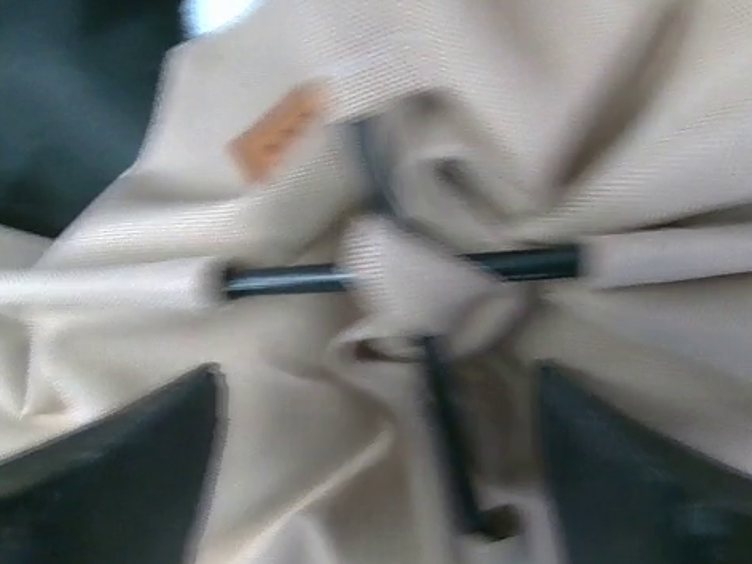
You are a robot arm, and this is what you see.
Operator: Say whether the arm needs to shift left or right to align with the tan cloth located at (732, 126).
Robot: right
